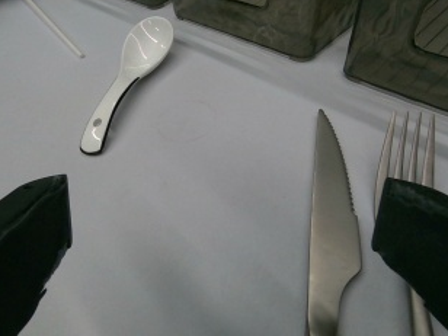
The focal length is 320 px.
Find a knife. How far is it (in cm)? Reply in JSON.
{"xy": [335, 237], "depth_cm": 13.9}
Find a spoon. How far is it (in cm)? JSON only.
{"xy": [149, 40], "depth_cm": 25.3}
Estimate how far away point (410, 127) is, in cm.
17.3
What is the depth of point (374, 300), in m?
0.122
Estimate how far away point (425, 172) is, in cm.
15.2
